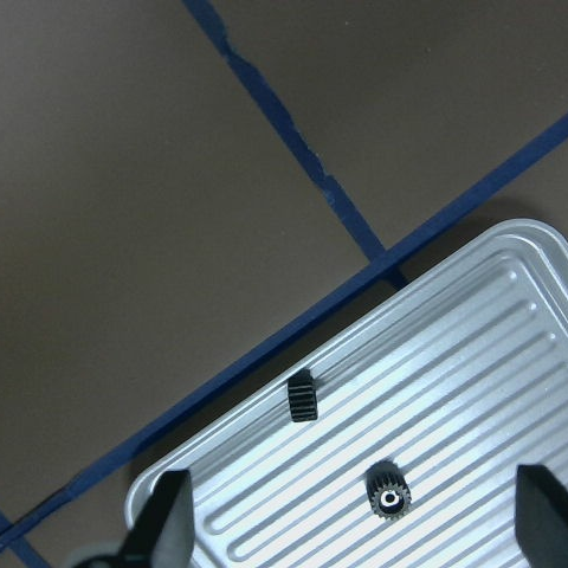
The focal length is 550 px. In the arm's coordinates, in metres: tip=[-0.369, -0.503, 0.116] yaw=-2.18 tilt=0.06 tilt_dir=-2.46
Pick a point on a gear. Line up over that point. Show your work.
Gear: pixel (387, 490)
Spot straight below the gripper: (322, 374)
Gap right in the picture ≈ 0.033 m
Gap up in the picture ≈ -0.059 m
Picture right, in the arm's axes = (cos(yaw), sin(yaw)) = (cos(-2.18), sin(-2.18)) = (-0.572, -0.820)
Picture up, in the arm's axes = (-sin(yaw), cos(yaw)) = (0.820, -0.572)
Move = gap right · picture right + gap up · picture up = 0.033 · (-0.572, -0.820) + (-0.059) · (0.820, -0.572) = (-0.067, 0.007) m
Target = tip + move = (-0.369, -0.503) + (-0.067, 0.007) = (-0.436, -0.496) m
Length of the move = √((-0.067)² + 0.007²) = 0.067 m
Lined up before the move (within 0.02 m)? 0.067 ≥ 0.02, so no
